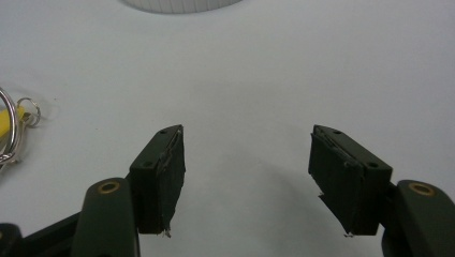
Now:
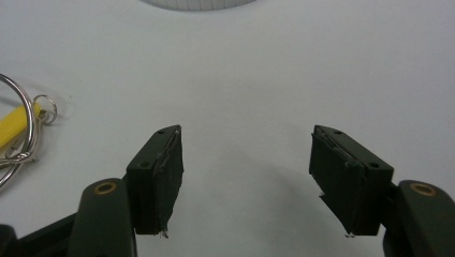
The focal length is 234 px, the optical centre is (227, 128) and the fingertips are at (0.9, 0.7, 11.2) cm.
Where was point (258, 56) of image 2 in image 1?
[244, 56]
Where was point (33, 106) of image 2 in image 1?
[17, 109]
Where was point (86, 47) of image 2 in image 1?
[71, 51]
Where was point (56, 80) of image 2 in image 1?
[40, 84]
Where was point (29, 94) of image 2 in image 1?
[12, 98]
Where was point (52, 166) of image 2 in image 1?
[35, 167]
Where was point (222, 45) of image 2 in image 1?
[208, 46]
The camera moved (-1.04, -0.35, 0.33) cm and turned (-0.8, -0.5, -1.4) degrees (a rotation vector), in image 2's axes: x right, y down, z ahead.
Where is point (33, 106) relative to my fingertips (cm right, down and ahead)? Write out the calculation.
Match in image 1: (17, 109)
Lens distortion: small
Corrected for the turn = (17, 109) rotated by (0.8, 0.5, 1.4) degrees = (21, 101)
Parallax in x = 21 - 33 = -12 px
Pixels from centre = 21 - 227 = -206 px
Depth = (focal length × move right - pixels from centre × move ahead) / parallax = (234 × (-1.04) - (-206) × 0.33) / (-12) = (-243.36 - (-67.98)) / (-12) = -175.38 / (-12) = 14.6 cm
Right of the camera = (x - centre x) × depth / focal length = (33 - 227) × 14.6 / 234 = -12.1 cm
Down from the camera = (y - centre y) × depth / focal length = (106 - 128) × 14.6 / 234 = -1.4 cm
From the fingertips = (right, down, depth) - fingertips = (-12.1, -1.4, 14.6) - (0.9, 0.7, 11.2) = (-13.0, -2.1, 3.4) cm
Between the fingers? no
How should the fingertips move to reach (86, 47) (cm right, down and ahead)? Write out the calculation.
Match in image 1: (71, 51)
Lens distortion: small
Corrected for the turn = (71, 51) rotated by (0.8, 0.5, 1.4) degrees = (75, 44)
Parallax in x = 75 - 86 = -11 px
Pixels from centre = 75 - 227 = -152 px
Depth = (focal length × move right - pixels from centre × move ahead) / parallax = (234 × (-1.04) - (-152) × 0.33) / (-11) = (-243.36 - (-50.16)) / (-11) = -193.2 / (-11) = 17.6 cm
Right of the camera = (x - centre x) × depth / focal length = (86 - 227) × 17.6 / 234 = -10.6 cm
Down from the camera = (y - centre y) × depth / focal length = (47 - 128) × 17.6 / 234 = -6.1 cm
From the fingertips = (right, down, depth) - fingertips = (-10.6, -6.1, 17.6) - (0.9, 0.7, 11.2) = (-11.5, -6.8, 6.4) cm
Between the fingers? no
